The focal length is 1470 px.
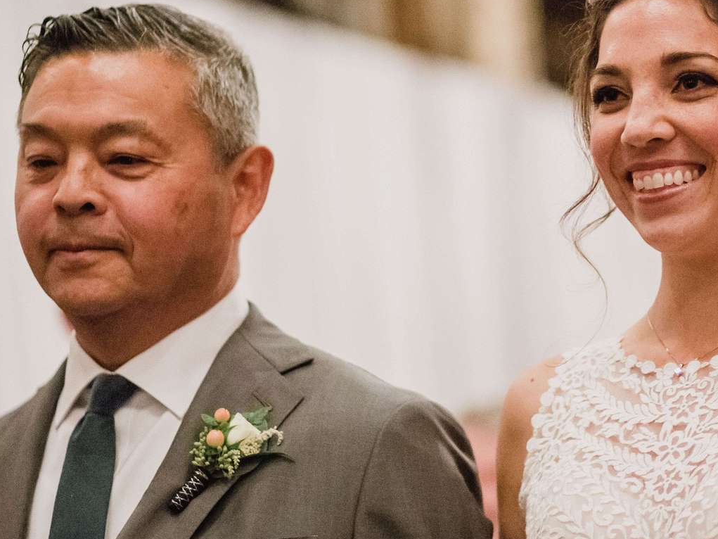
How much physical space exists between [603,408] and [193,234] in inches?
30.2

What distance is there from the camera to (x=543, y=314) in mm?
6400

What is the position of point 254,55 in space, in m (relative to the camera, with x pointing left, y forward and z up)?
(0.38, 5.40, 0.78)

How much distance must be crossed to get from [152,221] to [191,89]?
251 mm

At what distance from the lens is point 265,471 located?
232cm

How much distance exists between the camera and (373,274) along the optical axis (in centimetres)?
577

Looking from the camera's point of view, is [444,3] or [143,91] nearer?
[143,91]

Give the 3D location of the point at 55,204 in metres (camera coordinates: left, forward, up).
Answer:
(0.49, 2.38, 0.10)

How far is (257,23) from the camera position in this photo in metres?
5.35

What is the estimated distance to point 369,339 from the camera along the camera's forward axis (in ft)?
18.9

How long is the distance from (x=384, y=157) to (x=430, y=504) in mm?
3689

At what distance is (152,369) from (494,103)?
4.12m

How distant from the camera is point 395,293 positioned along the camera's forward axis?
590cm

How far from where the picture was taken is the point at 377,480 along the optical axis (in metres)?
2.27

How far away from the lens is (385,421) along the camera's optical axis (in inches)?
91.6

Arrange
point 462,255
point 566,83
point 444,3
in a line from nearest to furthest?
point 566,83 → point 462,255 → point 444,3

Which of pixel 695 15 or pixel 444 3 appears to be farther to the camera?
pixel 444 3

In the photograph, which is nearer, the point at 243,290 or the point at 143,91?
the point at 143,91

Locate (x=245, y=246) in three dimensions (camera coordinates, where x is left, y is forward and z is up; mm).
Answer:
(404, 5226, 81)

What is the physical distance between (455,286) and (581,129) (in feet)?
11.4

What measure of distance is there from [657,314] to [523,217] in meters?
3.77

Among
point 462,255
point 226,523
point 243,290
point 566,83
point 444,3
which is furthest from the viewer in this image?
point 444,3

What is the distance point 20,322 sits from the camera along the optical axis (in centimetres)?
438
